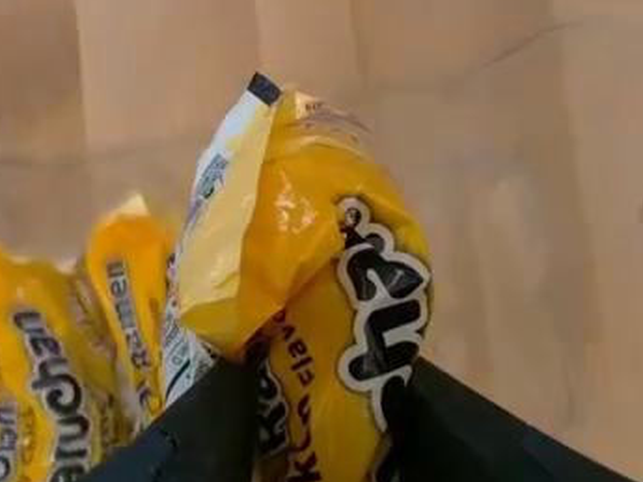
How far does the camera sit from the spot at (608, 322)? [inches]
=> 11.3
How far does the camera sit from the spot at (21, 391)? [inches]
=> 7.1
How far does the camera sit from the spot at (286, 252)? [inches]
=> 3.6
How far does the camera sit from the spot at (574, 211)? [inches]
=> 11.6
